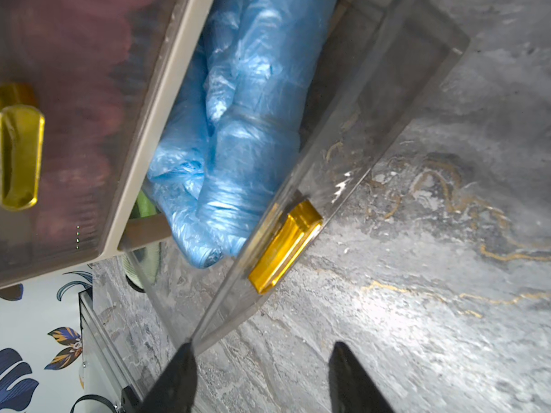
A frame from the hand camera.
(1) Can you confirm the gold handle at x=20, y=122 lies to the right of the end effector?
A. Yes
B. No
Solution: B. No
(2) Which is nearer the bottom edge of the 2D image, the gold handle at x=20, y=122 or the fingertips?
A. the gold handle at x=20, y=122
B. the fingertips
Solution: B. the fingertips
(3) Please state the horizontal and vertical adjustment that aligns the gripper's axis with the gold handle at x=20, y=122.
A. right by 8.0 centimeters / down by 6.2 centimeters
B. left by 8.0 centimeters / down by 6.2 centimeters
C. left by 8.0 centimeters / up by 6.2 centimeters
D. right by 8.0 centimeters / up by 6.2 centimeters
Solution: C. left by 8.0 centimeters / up by 6.2 centimeters
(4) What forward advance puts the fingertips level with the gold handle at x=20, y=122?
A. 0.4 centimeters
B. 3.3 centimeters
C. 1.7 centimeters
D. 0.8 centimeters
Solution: B. 3.3 centimeters
